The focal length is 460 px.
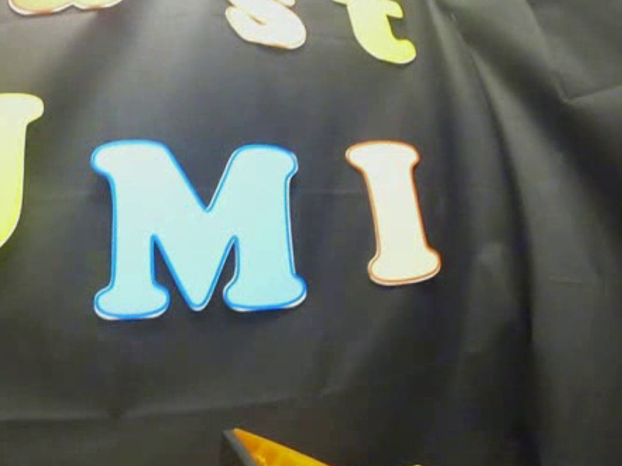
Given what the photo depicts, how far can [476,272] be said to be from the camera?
0.946m

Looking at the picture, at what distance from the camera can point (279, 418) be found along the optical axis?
0.688m

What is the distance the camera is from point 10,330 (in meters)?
0.512

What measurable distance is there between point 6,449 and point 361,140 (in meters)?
0.837

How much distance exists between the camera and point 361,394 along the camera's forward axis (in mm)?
771

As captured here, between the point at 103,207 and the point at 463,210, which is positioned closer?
the point at 103,207

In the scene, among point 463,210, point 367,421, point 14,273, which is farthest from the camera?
point 463,210

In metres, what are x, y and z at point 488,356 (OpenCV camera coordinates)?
(0.416, 0.284, 0.936)

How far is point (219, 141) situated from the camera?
2.334 ft

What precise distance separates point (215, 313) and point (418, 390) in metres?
0.454

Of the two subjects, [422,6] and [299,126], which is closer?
[299,126]

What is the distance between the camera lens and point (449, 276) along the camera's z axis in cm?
91.4

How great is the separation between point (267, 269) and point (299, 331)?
4.93 inches

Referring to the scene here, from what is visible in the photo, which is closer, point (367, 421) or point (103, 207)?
point (103, 207)

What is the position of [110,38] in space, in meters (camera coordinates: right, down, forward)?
(-0.298, -0.381, 0.658)

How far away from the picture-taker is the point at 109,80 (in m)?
0.642

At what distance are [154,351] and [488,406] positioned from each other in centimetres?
78.5

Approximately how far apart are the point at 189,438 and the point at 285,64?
0.744 meters

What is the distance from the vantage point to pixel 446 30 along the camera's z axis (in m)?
1.065

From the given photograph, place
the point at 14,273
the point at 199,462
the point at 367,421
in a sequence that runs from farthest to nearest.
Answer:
the point at 367,421 > the point at 199,462 > the point at 14,273

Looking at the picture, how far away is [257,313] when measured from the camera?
0.693 meters

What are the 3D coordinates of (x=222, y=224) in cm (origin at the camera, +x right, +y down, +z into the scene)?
(-13.3, -1.5, 68.6)

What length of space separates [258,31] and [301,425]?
79.6cm
